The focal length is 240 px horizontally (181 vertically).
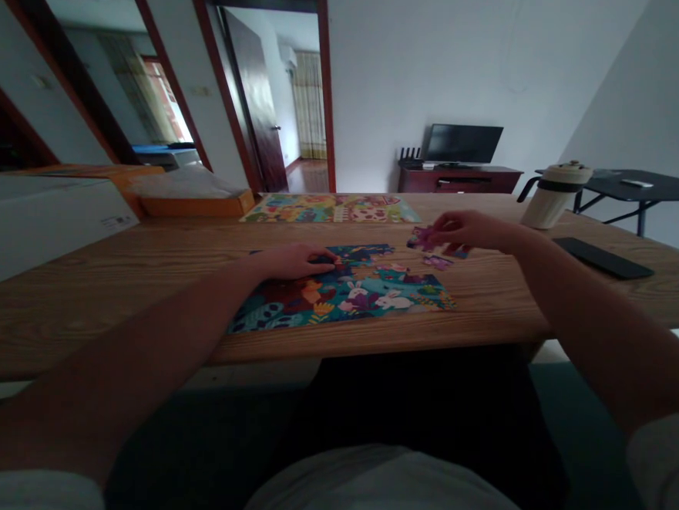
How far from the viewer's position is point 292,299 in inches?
13.86

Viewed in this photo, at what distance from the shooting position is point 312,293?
0.362 metres

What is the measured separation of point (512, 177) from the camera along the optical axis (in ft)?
8.046

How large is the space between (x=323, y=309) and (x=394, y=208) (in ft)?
1.708

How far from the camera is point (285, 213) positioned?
2.265 feet

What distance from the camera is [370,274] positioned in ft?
1.321

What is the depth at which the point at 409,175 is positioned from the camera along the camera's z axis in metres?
2.434

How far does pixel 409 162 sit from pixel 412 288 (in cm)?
262.3

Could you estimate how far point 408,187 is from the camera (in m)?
2.432

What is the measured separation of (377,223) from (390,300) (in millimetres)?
340

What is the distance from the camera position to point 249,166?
2638 mm

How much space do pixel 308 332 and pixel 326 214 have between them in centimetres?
46.0

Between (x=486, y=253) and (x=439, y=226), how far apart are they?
187mm

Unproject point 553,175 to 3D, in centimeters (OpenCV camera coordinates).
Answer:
(48.5, -23.9, 49.9)

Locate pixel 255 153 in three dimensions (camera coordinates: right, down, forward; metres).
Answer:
(-0.864, -1.398, 2.663)

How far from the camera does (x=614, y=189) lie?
126.3 centimetres

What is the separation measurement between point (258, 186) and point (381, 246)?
2.765 meters

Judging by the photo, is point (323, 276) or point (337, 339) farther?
point (323, 276)

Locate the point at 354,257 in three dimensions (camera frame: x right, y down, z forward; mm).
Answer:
(29, 7, 455)
